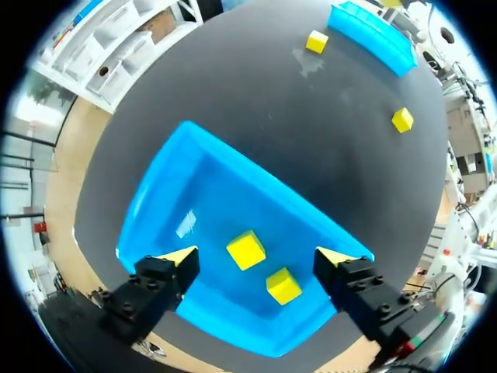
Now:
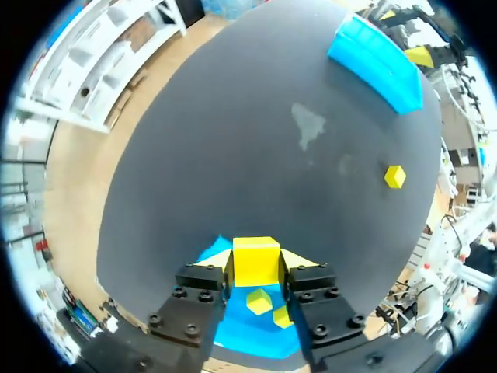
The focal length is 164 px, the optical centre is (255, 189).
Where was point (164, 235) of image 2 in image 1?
[147, 151]
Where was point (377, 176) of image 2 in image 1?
[383, 117]
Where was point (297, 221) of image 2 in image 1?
[300, 138]
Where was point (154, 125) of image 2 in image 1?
[167, 61]
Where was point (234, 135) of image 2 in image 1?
[238, 63]
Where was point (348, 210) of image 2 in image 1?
[357, 140]
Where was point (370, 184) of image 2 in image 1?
[378, 122]
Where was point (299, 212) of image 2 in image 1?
[301, 128]
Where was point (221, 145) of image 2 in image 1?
[225, 69]
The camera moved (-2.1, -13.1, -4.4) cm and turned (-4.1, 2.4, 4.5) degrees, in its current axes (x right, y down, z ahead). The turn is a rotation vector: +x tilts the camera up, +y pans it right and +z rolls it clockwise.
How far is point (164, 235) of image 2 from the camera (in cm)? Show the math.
Same point in image 1: (147, 151)
Lens distortion: too large to triangulate
Depth by eye ≈ 22.8 cm
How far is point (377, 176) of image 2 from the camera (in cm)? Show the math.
Same point in image 1: (383, 117)
Lens distortion: too large to triangulate
Depth by eye ≈ 24.1 cm
